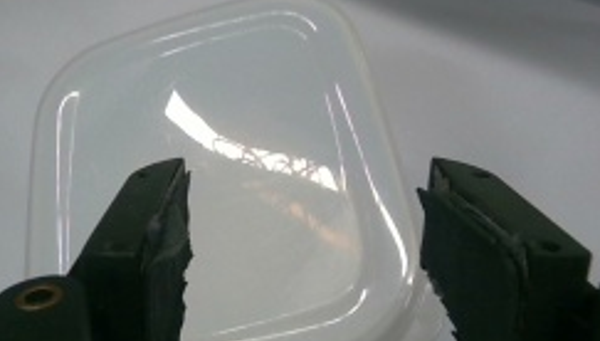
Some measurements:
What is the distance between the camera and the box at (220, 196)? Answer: approx. 22.7 cm
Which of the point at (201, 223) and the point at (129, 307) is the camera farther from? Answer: the point at (201, 223)
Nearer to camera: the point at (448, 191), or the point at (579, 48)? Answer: the point at (448, 191)
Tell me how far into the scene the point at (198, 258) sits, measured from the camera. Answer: approx. 21.7 cm
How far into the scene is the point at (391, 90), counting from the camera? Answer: approx. 23.5 cm
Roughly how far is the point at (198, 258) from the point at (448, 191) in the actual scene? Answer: approx. 14.4 cm
